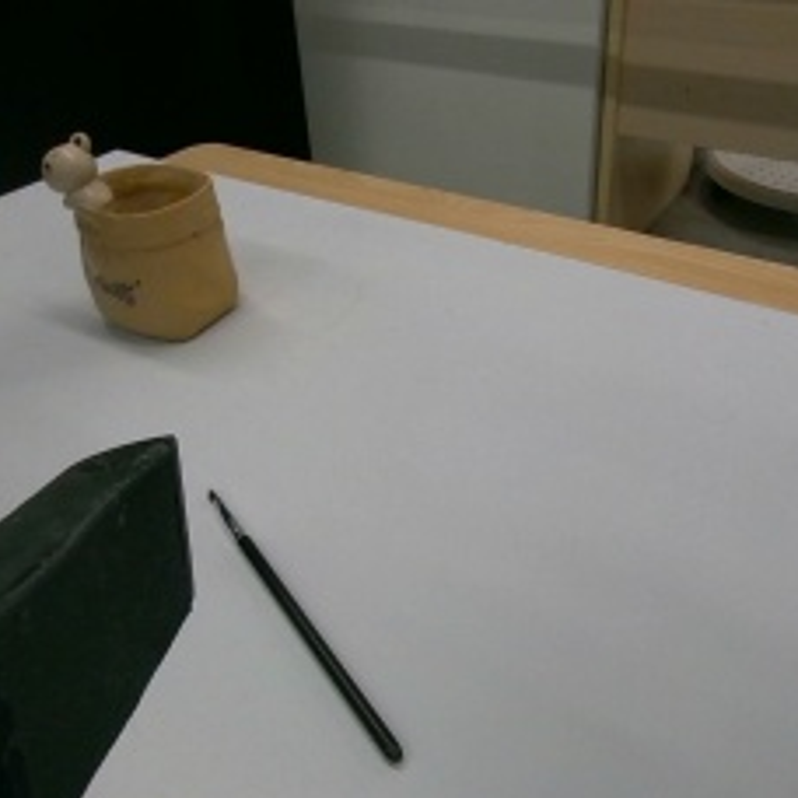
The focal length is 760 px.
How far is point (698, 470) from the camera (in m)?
0.329
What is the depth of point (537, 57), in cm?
146.7
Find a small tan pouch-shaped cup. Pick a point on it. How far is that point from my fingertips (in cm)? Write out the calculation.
Where the fingertips would meet: pixel (517, 463), depth ≈ 11.2 cm
Small tan pouch-shaped cup: pixel (155, 260), depth ≈ 39.7 cm
Forward = object depth - fingertip depth = 39.7 - 11.2 = 28.5 cm
Right of the fingertips ≈ -16.7 cm
Down from the fingertips ≈ -8.9 cm
Total distance = √(forward² + right² + down²) = √(28.5² + (-16.7)² + (-8.9)²) = 34.2 cm
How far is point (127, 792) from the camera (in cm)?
22.9
